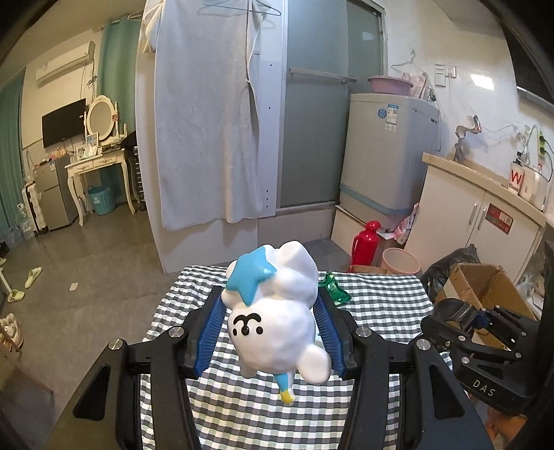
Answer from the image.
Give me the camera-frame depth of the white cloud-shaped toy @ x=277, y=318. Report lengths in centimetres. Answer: ~8.2 centimetres.
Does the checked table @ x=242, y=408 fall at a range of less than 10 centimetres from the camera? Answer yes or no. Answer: No.
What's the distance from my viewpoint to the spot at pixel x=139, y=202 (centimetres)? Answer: ~201.5 centimetres.
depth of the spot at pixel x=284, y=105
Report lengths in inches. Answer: ~40.0 inches.
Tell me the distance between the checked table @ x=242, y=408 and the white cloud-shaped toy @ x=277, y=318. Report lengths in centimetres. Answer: ~24.4 centimetres.
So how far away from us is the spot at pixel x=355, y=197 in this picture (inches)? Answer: ~49.0 inches.
